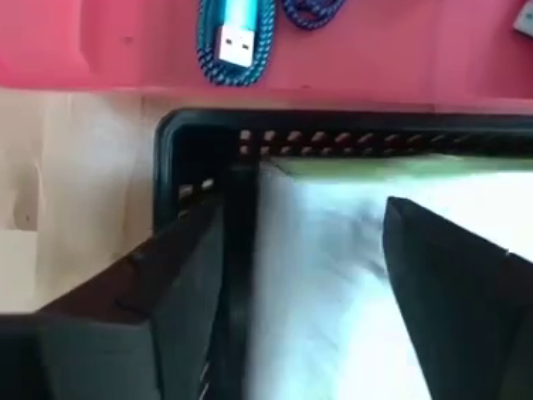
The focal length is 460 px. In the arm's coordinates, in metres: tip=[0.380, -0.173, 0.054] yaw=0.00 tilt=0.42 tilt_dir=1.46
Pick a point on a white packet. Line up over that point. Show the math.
White packet: pixel (312, 243)
Where the gripper would land: (313, 221)
Offset right in the image ≈ 0.000 m
Offset up in the image ≈ -0.005 m
Image right, in the arm's axes = (cos(yaw), sin(yaw)) = (cos(0.00), sin(0.00)) = (1.000, 0.000)
Image up, in the arm's axes = (-sin(yaw), cos(yaw)) = (0.000, 1.000)
Move = offset right · image right + offset up · image up = 0.000 · (1.000, 0.000) + (-0.005) · (0.000, 1.000) = (0.000, -0.005) m
Goal = tip + move = (0.380, -0.173) + (0.000, -0.005) = (0.380, -0.178) m
Length of the move = √(0.000² + (-0.005)²) = 0.005 m
Already lined up (within 0.02 m)? 0.005 < 0.02, so yes
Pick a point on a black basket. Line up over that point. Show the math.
Black basket: pixel (189, 143)
Where the gripper would land: (313, 221)
Offset right in the image ≈ -0.030 m
Offset up in the image ≈ 0.018 m
Image right, in the arm's axes = (cos(yaw), sin(yaw)) = (cos(0.00), sin(0.00)) = (1.000, 0.000)
Image up, in the arm's axes = (-sin(yaw), cos(yaw)) = (0.000, 1.000)
Move = offset right · image right + offset up · image up = -0.030 · (1.000, 0.000) + 0.018 · (0.000, 1.000) = (-0.030, 0.018) m
Goal = tip + move = (0.380, -0.173) + (-0.030, 0.018) = (0.350, -0.155) m
Length of the move = √((-0.030)² + 0.018²) = 0.035 m
Already lined up (within 0.02 m)? 0.035 ≥ 0.02, so no
